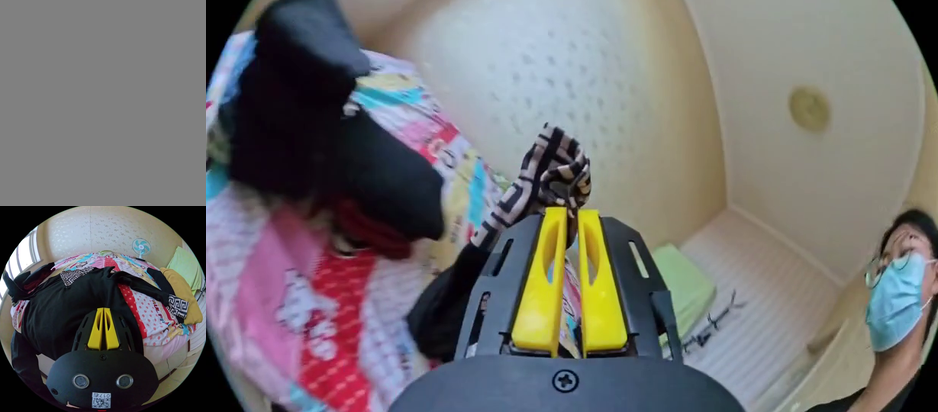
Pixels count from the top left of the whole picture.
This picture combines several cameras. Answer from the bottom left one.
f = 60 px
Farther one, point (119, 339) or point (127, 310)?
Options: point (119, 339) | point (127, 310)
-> point (127, 310)
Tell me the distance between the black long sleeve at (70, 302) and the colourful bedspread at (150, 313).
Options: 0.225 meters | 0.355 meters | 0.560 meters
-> 0.225 meters
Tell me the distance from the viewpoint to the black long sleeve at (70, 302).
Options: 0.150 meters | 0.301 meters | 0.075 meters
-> 0.150 meters
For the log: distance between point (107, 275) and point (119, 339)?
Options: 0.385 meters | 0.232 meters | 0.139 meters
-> 0.232 meters
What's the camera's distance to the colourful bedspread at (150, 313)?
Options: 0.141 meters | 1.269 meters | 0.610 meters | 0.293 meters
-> 0.141 meters
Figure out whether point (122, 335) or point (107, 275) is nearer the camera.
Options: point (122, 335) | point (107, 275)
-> point (122, 335)
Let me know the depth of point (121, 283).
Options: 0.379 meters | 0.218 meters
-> 0.218 meters
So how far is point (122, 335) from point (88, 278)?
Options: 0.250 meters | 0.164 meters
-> 0.250 meters
